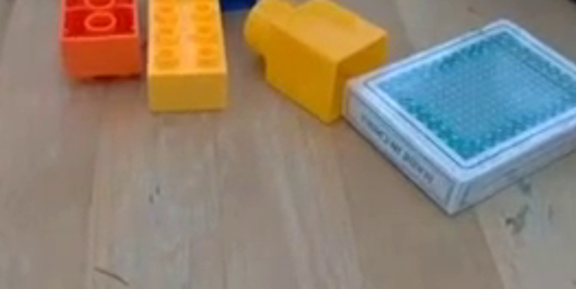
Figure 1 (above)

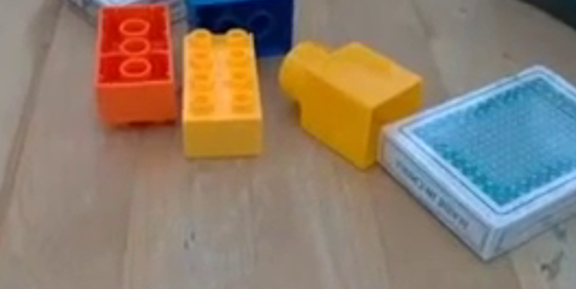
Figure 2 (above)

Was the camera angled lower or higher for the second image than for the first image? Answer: higher
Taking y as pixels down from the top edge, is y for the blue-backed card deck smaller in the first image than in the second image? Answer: yes
